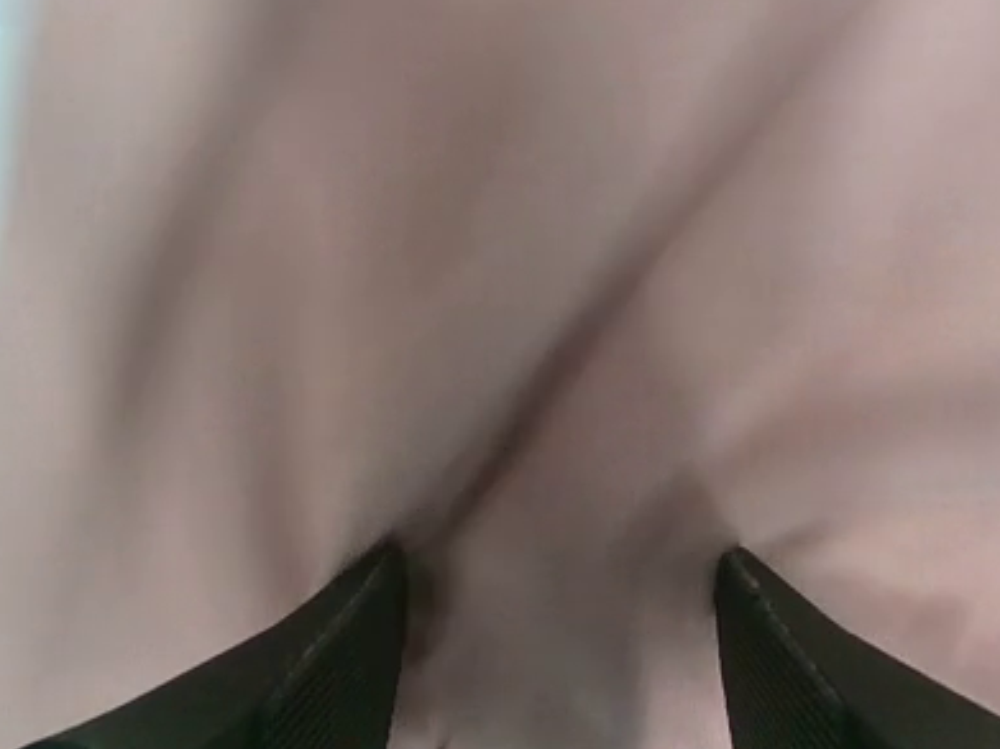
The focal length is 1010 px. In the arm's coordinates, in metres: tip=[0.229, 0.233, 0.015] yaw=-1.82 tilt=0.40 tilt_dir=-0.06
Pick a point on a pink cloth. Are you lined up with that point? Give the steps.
Pink cloth: pixel (584, 200)
Where the gripper would land: (556, 569)
Offset right in the picture ≈ 0.004 m
Offset up in the picture ≈ 0.056 m
Picture right, in the arm's axes = (cos(yaw), sin(yaw)) = (cos(-1.82), sin(-1.82)) = (-0.247, -0.969)
Picture up, in the arm's axes = (-sin(yaw), cos(yaw)) = (0.969, -0.247)
Move = offset right * picture right + offset up * picture up = 0.004 * (-0.247, -0.969) + 0.056 * (0.969, -0.247) = (0.053, -0.018) m
New position = tip + move = (0.229, 0.233) + (0.053, -0.018) = (0.282, 0.215) m
Length of the move = sqrt(0.053^2 + (-0.018)^2) = 0.056 m
Lined up (within 0.02 m)? 0.056 >= 0.02, so no
